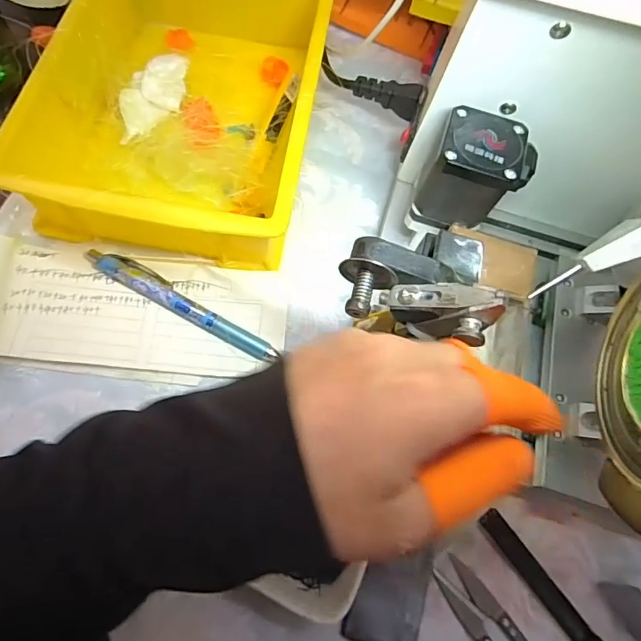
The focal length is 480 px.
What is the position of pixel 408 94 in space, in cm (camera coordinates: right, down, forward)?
(5.9, -15.7, 31.9)

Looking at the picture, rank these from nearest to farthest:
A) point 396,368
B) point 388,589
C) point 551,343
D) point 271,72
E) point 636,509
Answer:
point 396,368 < point 636,509 < point 388,589 < point 551,343 < point 271,72

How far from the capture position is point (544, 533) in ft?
0.98

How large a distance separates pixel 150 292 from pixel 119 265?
28 mm

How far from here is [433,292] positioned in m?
0.20

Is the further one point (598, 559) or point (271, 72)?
point (271, 72)

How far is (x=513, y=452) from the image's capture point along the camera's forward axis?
0.554 feet

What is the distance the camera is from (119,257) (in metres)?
0.31

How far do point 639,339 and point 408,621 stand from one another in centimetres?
18.2

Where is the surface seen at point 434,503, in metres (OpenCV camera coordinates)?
(0.033, 0.053, 0.157)

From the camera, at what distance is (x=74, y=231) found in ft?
1.02

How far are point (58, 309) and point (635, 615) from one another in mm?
368

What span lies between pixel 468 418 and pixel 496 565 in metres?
0.18

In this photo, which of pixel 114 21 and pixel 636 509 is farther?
pixel 114 21

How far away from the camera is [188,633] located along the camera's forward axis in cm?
26.4

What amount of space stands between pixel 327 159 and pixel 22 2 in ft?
0.84

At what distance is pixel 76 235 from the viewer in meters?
0.31

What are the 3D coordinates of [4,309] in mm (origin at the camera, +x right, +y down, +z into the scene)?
(-198, -8, 287)

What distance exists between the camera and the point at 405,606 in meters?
0.28

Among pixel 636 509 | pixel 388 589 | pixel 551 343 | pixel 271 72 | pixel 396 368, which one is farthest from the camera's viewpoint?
pixel 271 72

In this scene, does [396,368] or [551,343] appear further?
[551,343]

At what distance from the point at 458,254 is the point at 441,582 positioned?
185 millimetres

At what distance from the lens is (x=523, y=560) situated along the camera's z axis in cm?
29.4
